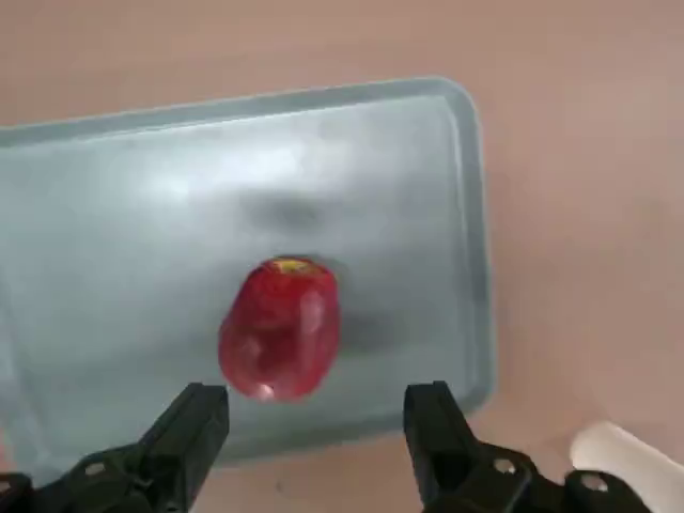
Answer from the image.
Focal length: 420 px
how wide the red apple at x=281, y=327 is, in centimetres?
7.1 cm
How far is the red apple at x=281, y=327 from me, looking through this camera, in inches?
9.4 in
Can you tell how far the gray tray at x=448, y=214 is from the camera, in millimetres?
298 mm
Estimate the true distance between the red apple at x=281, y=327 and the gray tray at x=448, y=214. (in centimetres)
14.5 cm
